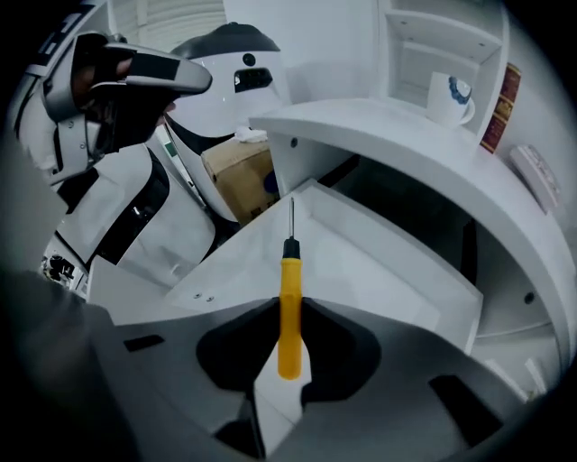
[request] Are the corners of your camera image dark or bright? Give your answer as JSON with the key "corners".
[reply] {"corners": "dark"}
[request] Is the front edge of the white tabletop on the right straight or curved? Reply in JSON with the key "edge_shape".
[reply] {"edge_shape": "curved"}
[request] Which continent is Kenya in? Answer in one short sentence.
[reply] Kenya is in Africa.
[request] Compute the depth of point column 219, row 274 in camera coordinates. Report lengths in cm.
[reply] 20.3 cm
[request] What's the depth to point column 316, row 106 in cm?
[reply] 14.1 cm
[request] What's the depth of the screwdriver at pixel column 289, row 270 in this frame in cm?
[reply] 11.5 cm
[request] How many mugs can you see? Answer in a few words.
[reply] Just one mug.
